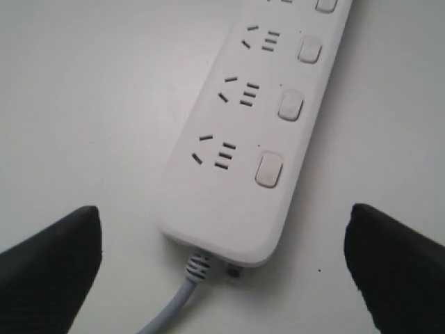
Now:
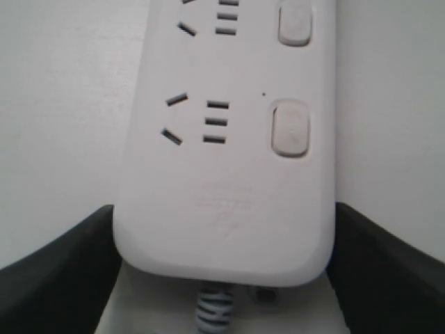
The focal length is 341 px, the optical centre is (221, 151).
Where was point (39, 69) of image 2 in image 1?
[142, 110]
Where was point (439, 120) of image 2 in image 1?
[408, 181]
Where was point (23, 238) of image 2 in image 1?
[116, 213]
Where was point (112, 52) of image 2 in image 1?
[188, 105]
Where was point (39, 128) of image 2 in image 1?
[137, 147]
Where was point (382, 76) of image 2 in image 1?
[371, 144]
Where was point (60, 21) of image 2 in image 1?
[159, 81]
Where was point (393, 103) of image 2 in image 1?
[376, 164]
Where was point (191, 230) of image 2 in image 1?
[218, 219]
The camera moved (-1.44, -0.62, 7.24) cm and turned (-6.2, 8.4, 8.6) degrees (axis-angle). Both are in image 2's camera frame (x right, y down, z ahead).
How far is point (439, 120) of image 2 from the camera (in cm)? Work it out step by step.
Same point in image 1: (408, 181)
Lens distortion: small
With the camera's turn undone = (408, 181) rotated by (6.2, -8.4, -8.6) degrees = (347, 120)
Parallax in x = 347 - 439 = -92 px
Pixels from centre = 347 - 221 = 126 px
Depth = (focal length × move right - pixels from centre × move ahead) / parallax = (341 × (-1.44) - 126 × 7.24) / (-92) = (-491.04 - 912.24) / (-92) = -1403.28 / (-92) = 15.3 cm
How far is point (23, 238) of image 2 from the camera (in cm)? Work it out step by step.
Same point in image 1: (116, 213)
Lens distortion: small
With the camera's turn undone = (116, 213) rotated by (6.2, -8.4, -8.6) degrees = (69, 197)
Parallax in x = 69 - 23 = 46 px
Pixels from centre = 69 - 221 = -152 px
Depth = (focal length × move right - pixels from centre × move ahead) / parallax = (341 × (-1.44) - (-152) × 7.24) / 46 = (-491.04 - (-1100.48)) / 46 = 609.44 / 46 = 13.2 cm
